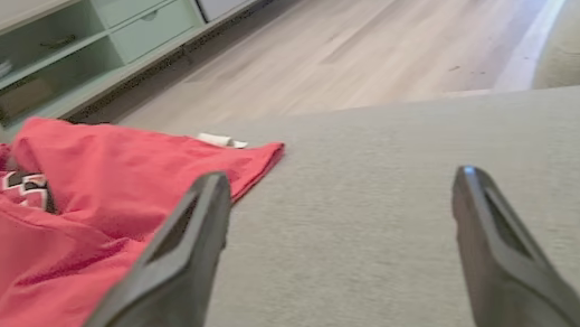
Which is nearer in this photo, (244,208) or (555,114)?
(555,114)

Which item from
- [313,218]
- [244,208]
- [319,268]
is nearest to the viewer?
[319,268]

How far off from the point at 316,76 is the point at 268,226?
1509 mm

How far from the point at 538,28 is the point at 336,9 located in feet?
4.09

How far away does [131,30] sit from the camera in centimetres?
222.9

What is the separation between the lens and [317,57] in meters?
2.00

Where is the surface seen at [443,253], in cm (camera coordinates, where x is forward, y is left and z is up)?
(27.0, -7.6, -4.5)

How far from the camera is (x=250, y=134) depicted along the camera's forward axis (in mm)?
542

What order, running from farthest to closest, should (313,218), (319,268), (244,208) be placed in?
(244,208), (313,218), (319,268)

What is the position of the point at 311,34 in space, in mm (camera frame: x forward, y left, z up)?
(2331, -91, 551)

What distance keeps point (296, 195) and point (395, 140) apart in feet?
0.28

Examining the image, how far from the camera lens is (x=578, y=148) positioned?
30.2 cm

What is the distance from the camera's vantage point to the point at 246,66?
2251 millimetres

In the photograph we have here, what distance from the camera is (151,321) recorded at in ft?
0.25

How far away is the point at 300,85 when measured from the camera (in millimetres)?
1806

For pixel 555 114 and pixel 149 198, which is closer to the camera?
pixel 555 114

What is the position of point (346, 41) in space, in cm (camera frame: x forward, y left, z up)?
(205.2, -21.5, 45.8)

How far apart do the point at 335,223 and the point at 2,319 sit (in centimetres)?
21.6

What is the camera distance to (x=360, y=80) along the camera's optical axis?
5.431 feet

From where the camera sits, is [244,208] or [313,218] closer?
[313,218]

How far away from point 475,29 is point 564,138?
1.45m

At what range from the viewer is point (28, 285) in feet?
1.20

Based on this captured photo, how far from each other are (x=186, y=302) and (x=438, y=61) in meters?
1.57
